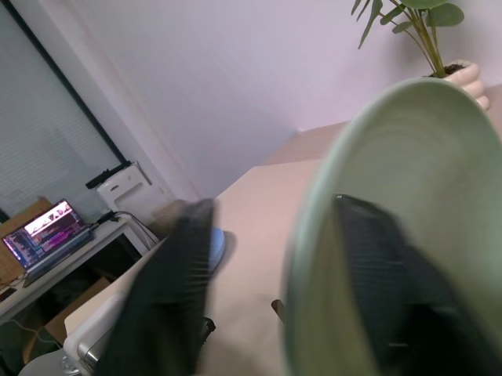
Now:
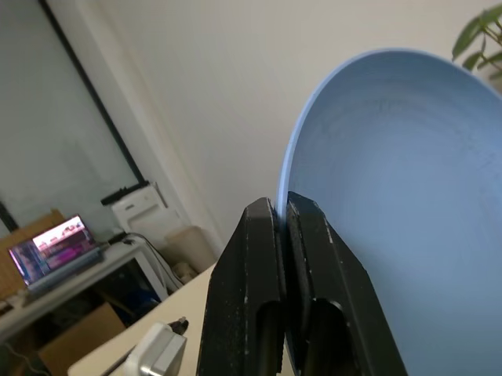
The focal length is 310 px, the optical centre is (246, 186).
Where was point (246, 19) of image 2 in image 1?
out of view
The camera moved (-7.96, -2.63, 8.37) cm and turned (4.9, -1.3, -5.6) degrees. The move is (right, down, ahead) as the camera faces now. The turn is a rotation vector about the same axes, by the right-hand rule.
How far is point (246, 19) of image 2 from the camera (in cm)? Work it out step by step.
Same point in image 1: out of view, so can't triangulate
Depth ≈ 85.8 cm
